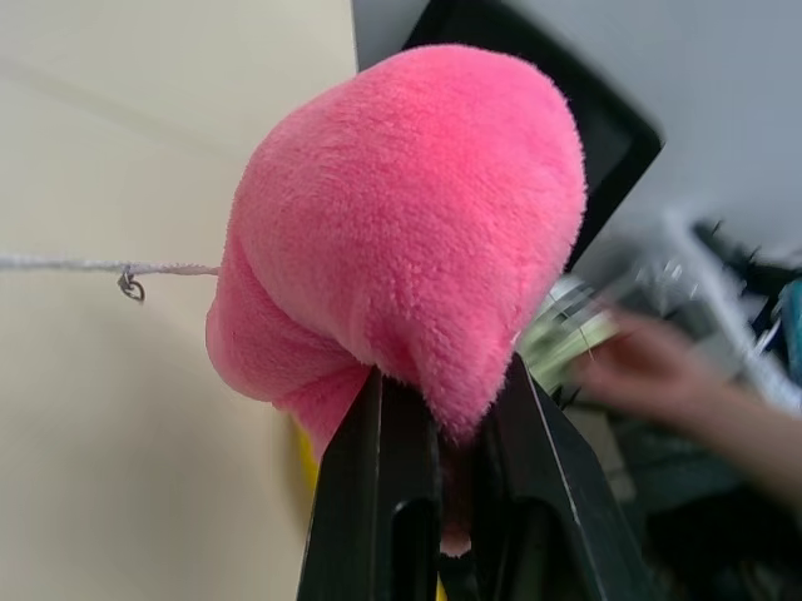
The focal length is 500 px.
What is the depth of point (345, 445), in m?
0.061
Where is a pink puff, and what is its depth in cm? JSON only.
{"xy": [402, 224], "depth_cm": 6.4}
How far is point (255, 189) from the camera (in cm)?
8.4
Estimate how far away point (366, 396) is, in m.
0.064
